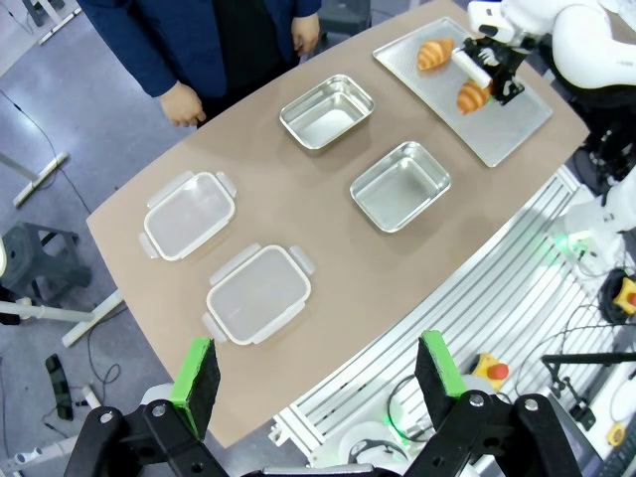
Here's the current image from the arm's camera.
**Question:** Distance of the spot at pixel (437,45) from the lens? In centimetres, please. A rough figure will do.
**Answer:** 77 cm

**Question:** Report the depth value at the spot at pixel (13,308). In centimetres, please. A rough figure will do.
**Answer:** 93 cm

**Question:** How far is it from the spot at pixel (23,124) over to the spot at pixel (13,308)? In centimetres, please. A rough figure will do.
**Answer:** 172 cm

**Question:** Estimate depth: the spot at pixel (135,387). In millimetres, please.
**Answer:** 1466 mm

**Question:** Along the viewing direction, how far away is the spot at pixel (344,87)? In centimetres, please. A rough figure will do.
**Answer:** 76 cm

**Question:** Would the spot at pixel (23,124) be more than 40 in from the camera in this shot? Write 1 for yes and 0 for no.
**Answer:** 1

